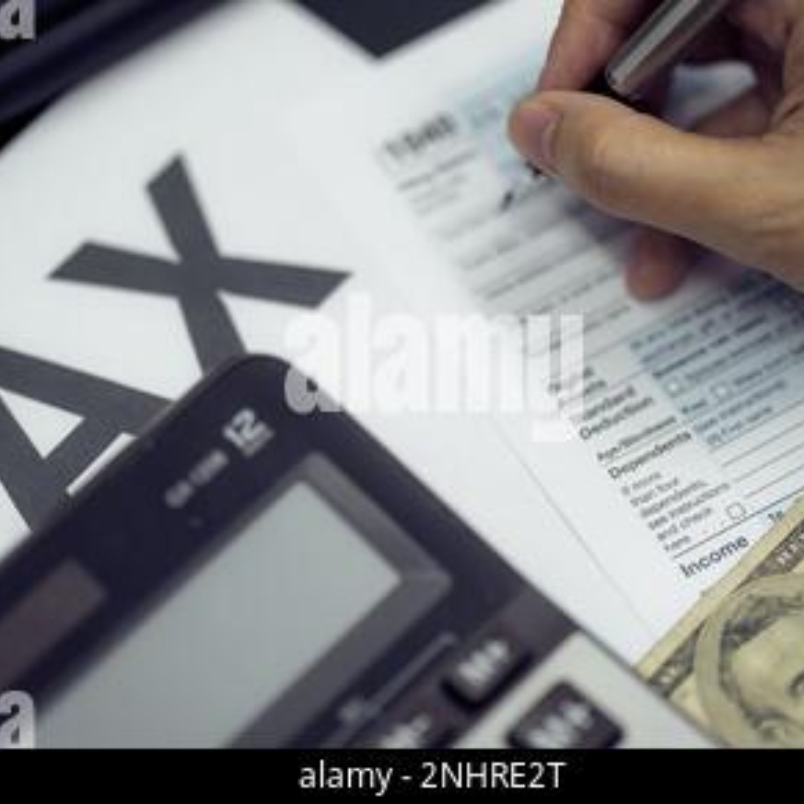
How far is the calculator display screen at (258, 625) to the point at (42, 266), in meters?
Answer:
0.099
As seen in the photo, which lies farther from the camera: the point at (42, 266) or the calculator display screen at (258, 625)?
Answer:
point at (42, 266)
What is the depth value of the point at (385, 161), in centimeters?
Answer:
40.7
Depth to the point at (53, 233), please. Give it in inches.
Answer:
15.9
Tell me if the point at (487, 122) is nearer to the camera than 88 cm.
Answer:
yep
